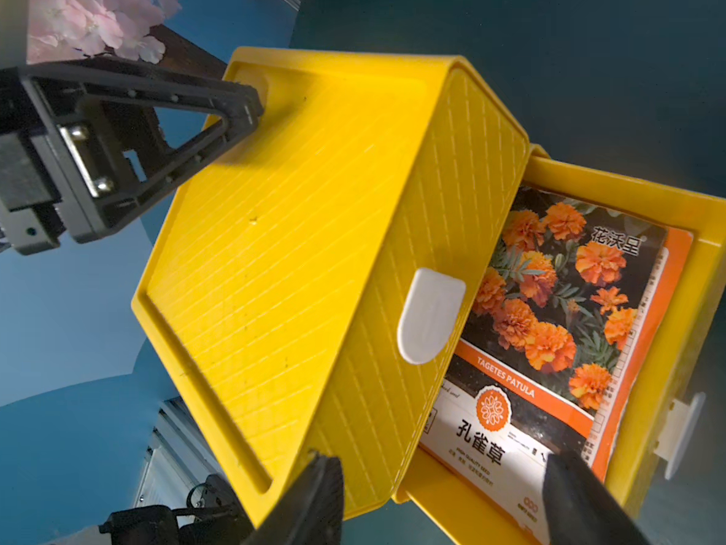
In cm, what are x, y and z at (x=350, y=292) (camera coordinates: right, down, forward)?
(-0.3, 0.7, 16.5)

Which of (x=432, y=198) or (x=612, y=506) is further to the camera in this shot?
(x=432, y=198)

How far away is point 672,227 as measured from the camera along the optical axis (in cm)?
19.6

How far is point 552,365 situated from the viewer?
22.7cm

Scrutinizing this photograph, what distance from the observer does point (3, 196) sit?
19.0cm

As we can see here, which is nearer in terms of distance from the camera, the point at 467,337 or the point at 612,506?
the point at 612,506

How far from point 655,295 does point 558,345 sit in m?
0.06

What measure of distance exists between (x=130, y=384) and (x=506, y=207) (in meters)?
0.73

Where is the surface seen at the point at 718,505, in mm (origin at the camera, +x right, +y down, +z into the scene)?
(215, 132, 223)

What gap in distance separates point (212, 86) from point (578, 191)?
0.20m

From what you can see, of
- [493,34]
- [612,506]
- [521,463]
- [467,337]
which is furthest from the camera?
[493,34]

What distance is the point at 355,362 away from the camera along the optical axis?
170 mm

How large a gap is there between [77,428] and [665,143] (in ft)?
2.79

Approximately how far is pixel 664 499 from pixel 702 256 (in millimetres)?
157

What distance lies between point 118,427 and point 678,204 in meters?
0.83

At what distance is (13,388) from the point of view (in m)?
0.67

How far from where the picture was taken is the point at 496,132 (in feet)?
0.58

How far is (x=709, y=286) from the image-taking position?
15.4 cm

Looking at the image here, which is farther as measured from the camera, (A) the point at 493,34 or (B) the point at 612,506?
(A) the point at 493,34

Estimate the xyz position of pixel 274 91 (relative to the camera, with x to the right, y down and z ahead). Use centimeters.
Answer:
(-5.0, -9.9, 25.0)

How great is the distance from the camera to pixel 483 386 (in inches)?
9.97

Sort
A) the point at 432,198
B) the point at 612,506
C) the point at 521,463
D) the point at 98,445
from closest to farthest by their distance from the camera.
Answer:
1. the point at 612,506
2. the point at 432,198
3. the point at 521,463
4. the point at 98,445

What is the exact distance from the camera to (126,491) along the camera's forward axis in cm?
78.4
